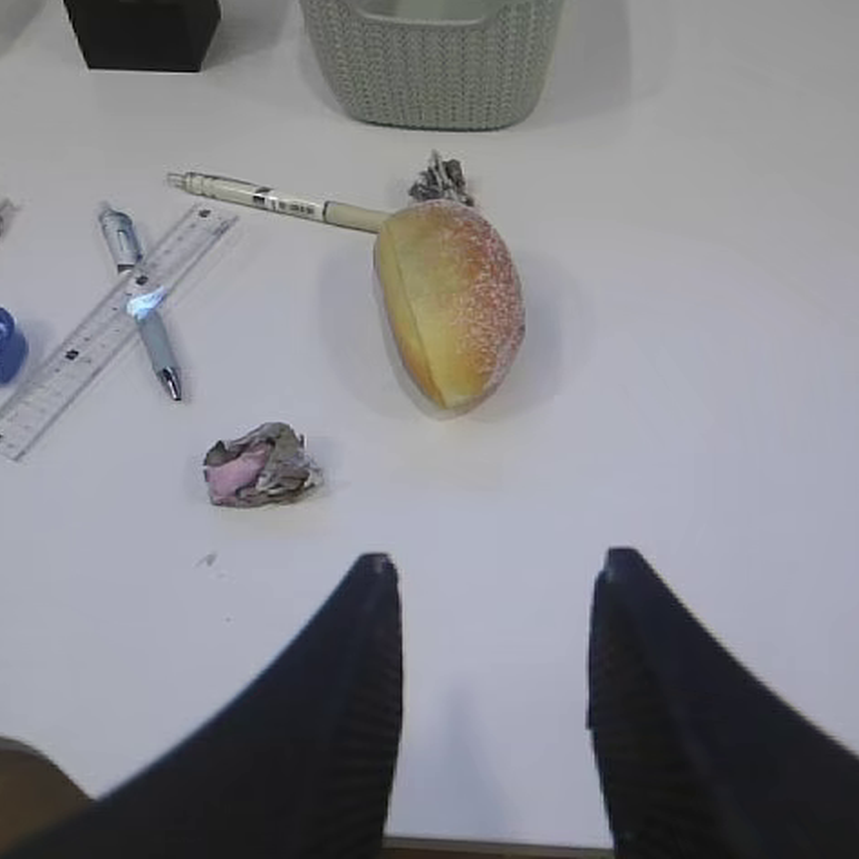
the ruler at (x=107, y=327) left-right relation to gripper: left
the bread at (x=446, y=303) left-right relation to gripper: left
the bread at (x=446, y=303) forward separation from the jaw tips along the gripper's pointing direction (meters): 0.254
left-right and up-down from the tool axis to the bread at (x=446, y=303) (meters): left: 0.014 and down: 0.048
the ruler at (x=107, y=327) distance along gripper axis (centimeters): 30.6
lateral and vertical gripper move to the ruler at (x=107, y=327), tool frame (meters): left: 0.177 and down: 0.076
